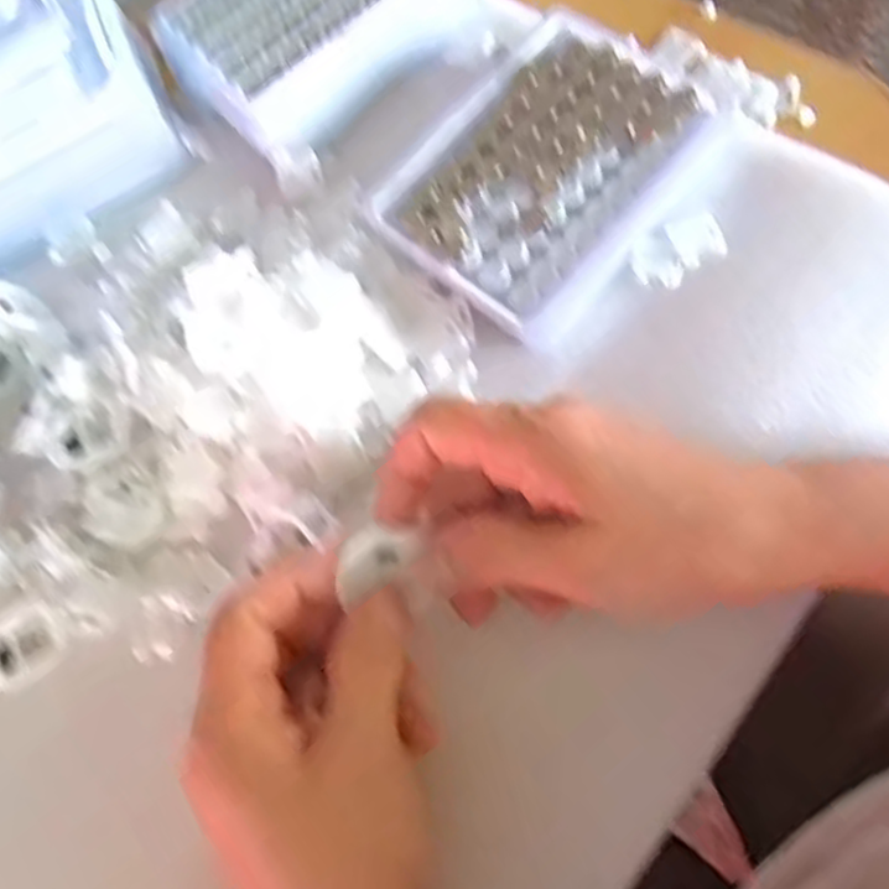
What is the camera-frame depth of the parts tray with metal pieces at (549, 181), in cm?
37.8
